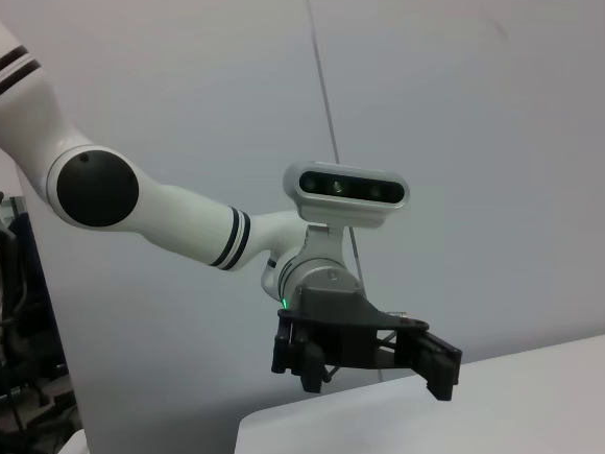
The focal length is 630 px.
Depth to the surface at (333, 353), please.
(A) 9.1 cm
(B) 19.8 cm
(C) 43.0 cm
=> (C) 43.0 cm
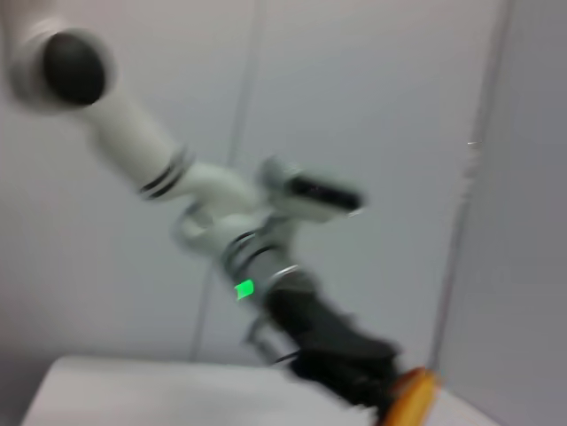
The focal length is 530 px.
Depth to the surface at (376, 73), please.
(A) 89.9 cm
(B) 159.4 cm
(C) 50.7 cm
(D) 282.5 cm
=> (A) 89.9 cm
